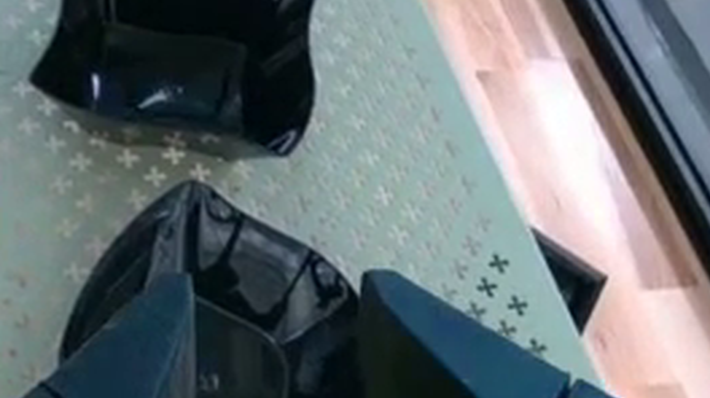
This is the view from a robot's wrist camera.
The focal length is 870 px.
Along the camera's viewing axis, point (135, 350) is 7.9 centimetres out.
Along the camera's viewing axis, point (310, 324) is 24.9 centimetres out.
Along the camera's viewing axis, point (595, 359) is 49.9 centimetres out.
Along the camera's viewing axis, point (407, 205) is 31.9 centimetres out.
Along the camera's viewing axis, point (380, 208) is 31.4 centimetres out.
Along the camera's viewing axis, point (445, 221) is 32.0 centimetres out.
